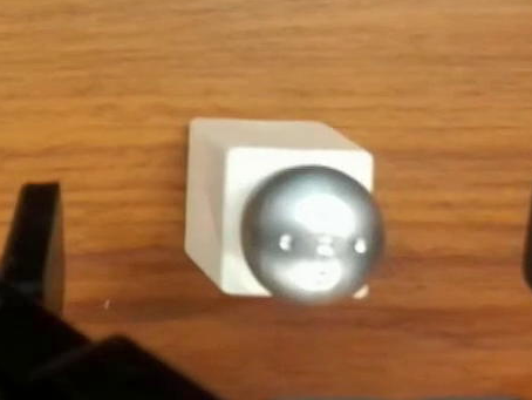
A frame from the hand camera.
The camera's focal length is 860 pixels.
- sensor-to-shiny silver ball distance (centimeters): 17.3
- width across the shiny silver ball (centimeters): 2.9
